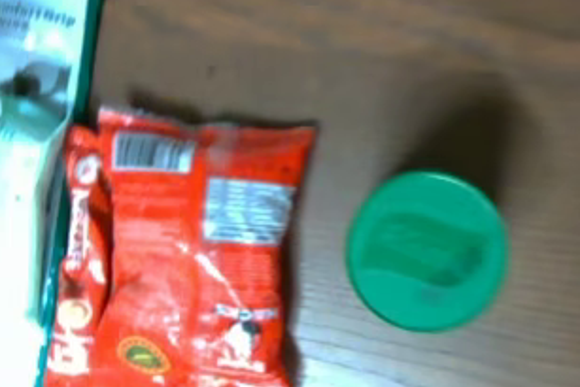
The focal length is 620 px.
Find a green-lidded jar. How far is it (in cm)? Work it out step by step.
Location: (426, 255)
Edge pixels: (356, 216), (499, 287)
Apparent size = √((499 − 356)² + (287 − 216)²) = 160 px
Real size ≈ 6.3 cm
Distance from the camera = focal length × real size / apparent size = 620 × 6.3 / 160 = 24.4 cm
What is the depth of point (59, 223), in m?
0.334
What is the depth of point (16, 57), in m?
0.331
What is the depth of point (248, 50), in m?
0.329
